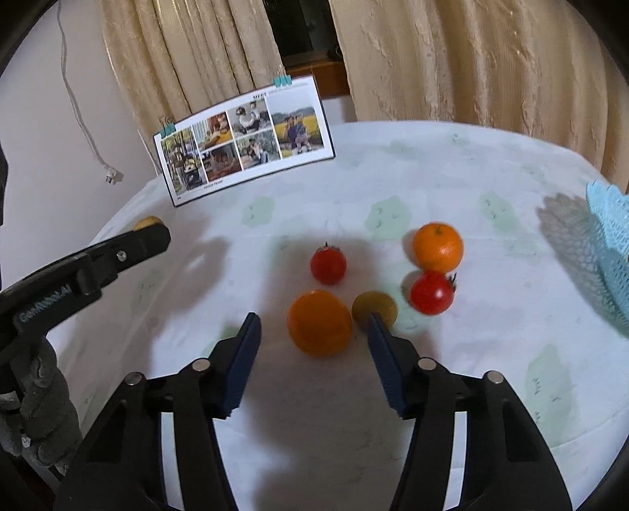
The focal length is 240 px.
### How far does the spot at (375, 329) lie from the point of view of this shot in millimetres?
103 mm

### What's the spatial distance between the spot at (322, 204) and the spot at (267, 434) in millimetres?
226 mm

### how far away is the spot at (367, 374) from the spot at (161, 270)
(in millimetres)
252 mm

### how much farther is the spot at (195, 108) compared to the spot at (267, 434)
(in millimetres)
504 mm

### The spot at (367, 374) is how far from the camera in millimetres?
126 mm

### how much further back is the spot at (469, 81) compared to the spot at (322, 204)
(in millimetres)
118 mm

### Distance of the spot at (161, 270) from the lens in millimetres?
250 mm

